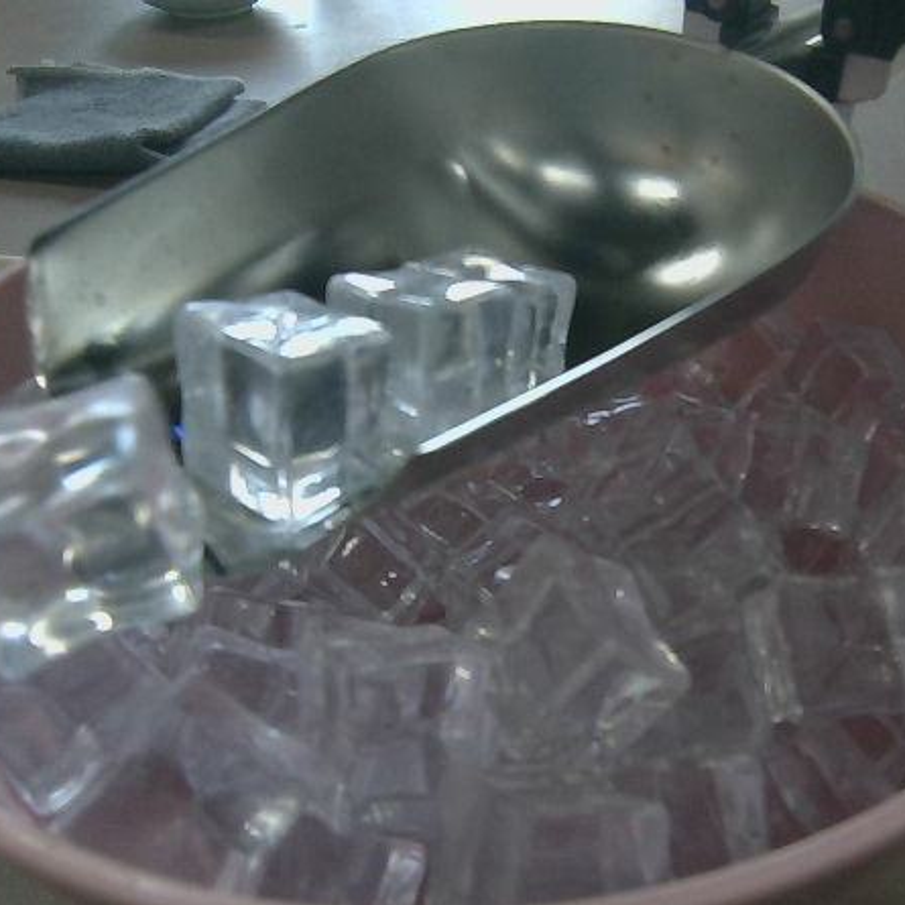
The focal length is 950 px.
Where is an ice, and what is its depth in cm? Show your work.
Position in the image: (70, 507)
Opposite edges: (38, 403), (87, 640)
Span in pixels = √((87 - 38)² + (640 - 403)²) = 242 px
Actual span ≈ 3.8 cm
Depth = focal length × actual span / span in pixels = 950 × 3.8 / 242 = 14.9 cm
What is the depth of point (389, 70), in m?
0.20
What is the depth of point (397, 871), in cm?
13.9
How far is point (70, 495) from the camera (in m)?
0.14
